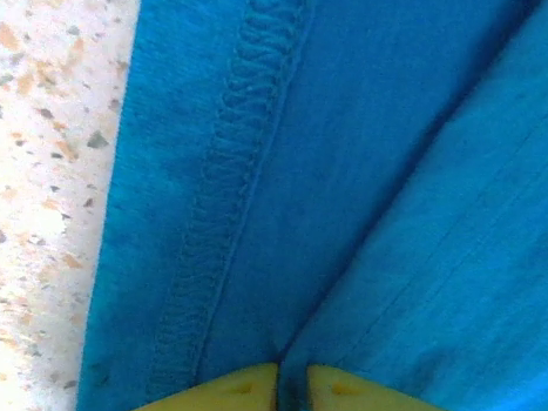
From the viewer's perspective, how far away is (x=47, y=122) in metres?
0.064

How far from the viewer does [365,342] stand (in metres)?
0.087

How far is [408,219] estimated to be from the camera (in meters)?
0.077

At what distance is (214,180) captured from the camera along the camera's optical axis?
7.0 cm

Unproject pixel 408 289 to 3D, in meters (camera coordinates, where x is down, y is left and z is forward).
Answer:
(0.015, -0.025, 0.082)

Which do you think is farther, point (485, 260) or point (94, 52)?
point (485, 260)

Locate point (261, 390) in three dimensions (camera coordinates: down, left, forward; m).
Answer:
(0.031, 0.002, 0.076)

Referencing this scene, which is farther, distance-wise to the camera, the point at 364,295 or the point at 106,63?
the point at 364,295

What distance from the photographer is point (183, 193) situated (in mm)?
70

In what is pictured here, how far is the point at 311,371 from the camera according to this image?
0.273 ft

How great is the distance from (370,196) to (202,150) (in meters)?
0.028

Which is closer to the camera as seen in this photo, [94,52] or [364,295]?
[94,52]

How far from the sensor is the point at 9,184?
6.7 cm

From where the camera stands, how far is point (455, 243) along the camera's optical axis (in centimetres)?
8.0

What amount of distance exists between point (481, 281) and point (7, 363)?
8.8cm

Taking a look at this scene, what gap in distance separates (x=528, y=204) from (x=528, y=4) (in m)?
0.033

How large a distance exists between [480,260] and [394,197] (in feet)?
0.071

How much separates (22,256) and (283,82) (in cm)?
4.9

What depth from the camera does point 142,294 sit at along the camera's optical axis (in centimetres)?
7.7

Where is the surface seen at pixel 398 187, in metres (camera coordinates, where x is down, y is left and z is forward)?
(-0.003, -0.021, 0.075)

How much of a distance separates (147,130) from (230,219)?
18 mm
